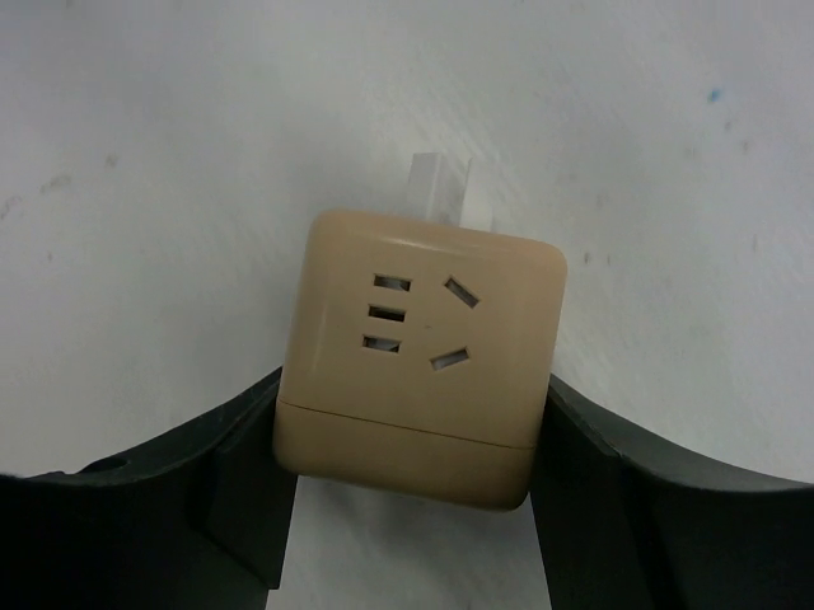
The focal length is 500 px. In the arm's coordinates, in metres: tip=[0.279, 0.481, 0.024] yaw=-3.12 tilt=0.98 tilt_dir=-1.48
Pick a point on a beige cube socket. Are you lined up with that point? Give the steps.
Beige cube socket: at (420, 356)
Where the gripper would land if lowered straight down: (412, 373)
Offset right in the image ≈ 0.007 m
Offset up in the image ≈ 0.004 m
Image right, in the arm's axes = (cos(yaw), sin(yaw)) = (cos(-3.12), sin(-3.12)) = (-1.000, -0.022)
Image up, in the arm's axes = (-sin(yaw), cos(yaw)) = (0.022, -1.000)
Move = offset right · image right + offset up · image up = 0.007 · (-1.000, -0.022) + 0.004 · (0.022, -1.000) = (-0.007, -0.004) m
Target = tip + move = (0.279, 0.481) + (-0.007, -0.004) = (0.272, 0.477) m
Length of the move = √((-0.007)² + (-0.004)²) = 0.008 m
Lined up (within 0.02 m)? 0.008 < 0.02, so yes
